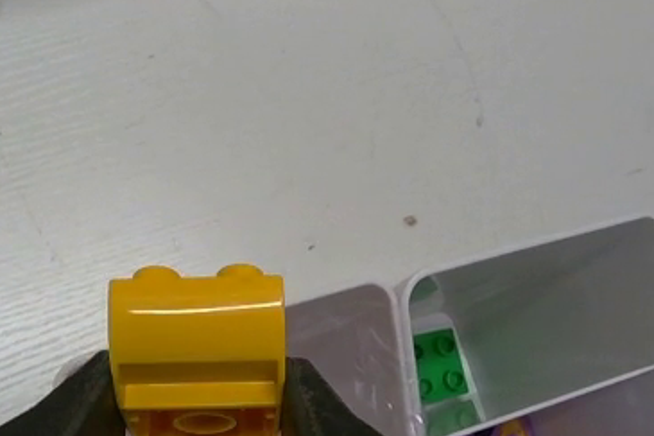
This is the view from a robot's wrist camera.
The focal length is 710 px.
> To close the gap between the green brick seen at (443, 381) and the yellow lego seen at (196, 341) by moving only the green brick seen at (443, 381), which way should the arm slide it in the image, right or left?
left
> If the image's left-right axis were reversed, which side of the yellow lego seen at (196, 341) would the green brick seen at (443, 381) be on: right or left?
left
